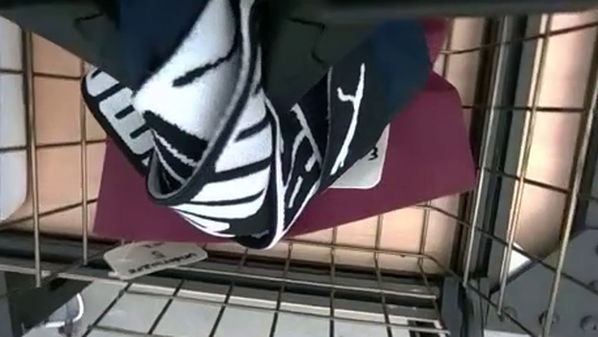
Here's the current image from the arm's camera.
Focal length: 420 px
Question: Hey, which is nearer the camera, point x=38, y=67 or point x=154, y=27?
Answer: Point x=154, y=27.

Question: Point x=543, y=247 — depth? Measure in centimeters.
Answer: 24.3 cm.

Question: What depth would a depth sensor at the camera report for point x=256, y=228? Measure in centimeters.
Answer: 12.2 cm.

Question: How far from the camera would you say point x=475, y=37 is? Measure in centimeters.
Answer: 23.0 cm.

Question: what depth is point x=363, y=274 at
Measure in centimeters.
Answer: 25.0 cm.

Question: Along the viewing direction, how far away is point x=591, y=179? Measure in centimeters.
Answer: 21.5 cm.

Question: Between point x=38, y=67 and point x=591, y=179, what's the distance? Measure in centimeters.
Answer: 30.7 cm.

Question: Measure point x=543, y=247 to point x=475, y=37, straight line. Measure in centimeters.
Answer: 12.1 cm.

